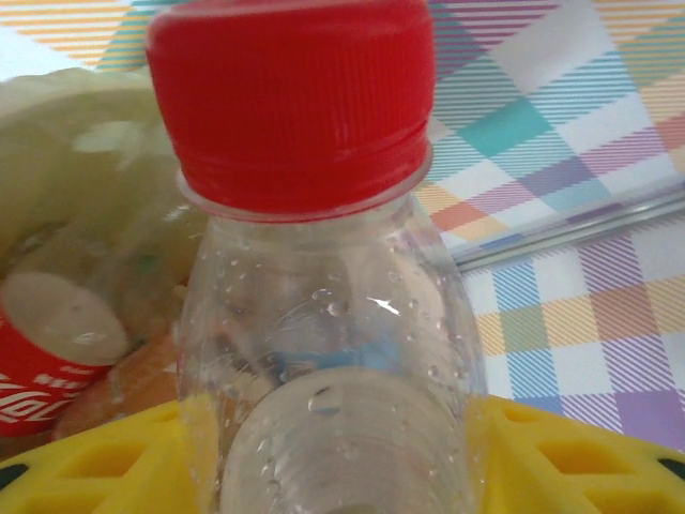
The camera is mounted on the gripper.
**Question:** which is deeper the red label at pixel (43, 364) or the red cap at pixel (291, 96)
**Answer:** Probably the red label.

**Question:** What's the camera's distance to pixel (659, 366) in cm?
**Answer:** Pixel (659, 366) sits about 68.0 cm away.

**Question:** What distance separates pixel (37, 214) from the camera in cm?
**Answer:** It's roughly 19.7 cm from the lens.

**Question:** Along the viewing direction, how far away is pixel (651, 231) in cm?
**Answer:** It's 72.8 cm away.

